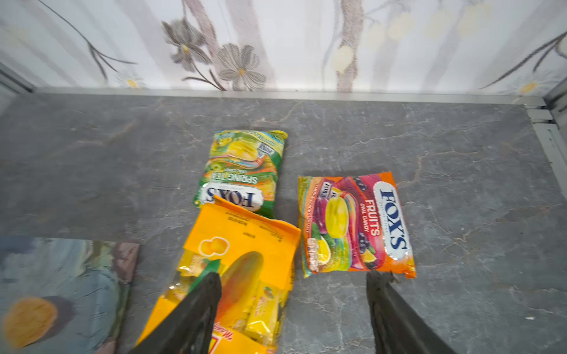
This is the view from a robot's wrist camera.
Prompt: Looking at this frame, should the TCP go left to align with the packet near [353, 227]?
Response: no

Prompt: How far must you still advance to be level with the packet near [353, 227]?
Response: I'd say 5.4 inches.

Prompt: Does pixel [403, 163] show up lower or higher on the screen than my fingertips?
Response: Pixel [403, 163] is higher in the photo.

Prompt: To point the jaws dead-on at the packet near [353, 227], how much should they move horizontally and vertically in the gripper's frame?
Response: The gripper should go 3.3 inches right and 3.6 inches down.

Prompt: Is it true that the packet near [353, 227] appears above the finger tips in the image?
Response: Yes.

